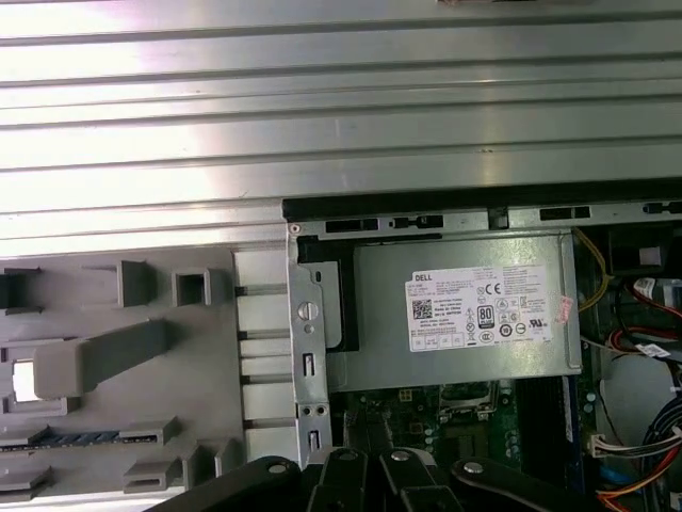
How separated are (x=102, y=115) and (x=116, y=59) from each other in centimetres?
5.4

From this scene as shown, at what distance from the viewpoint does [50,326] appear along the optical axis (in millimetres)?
367

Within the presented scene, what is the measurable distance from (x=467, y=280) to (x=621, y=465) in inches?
9.80

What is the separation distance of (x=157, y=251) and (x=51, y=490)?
22.6 cm

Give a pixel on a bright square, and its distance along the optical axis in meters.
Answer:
(22,380), 0.352 meters

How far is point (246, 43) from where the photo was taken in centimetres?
38.6

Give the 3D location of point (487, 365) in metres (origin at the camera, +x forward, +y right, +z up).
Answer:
(0.224, 0.078, -0.055)

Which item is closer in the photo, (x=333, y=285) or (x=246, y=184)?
(x=333, y=285)

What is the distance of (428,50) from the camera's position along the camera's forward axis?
390 millimetres

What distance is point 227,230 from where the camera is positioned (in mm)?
380

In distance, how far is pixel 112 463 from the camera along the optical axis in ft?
1.196

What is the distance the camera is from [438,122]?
1.274ft

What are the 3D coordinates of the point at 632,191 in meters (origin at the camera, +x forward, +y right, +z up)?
(0.218, 0.152, 0.037)

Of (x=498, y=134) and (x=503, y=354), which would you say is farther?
(x=498, y=134)

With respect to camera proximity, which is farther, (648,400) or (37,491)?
(648,400)

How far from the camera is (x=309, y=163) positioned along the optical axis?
1.260 feet

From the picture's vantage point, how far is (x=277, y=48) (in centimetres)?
38.7

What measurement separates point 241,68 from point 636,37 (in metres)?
0.374
